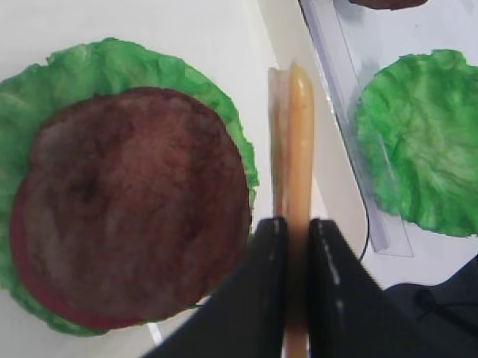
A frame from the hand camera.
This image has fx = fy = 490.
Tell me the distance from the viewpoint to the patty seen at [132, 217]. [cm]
I'd estimate 18.4 cm.
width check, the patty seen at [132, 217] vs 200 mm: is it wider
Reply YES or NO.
NO
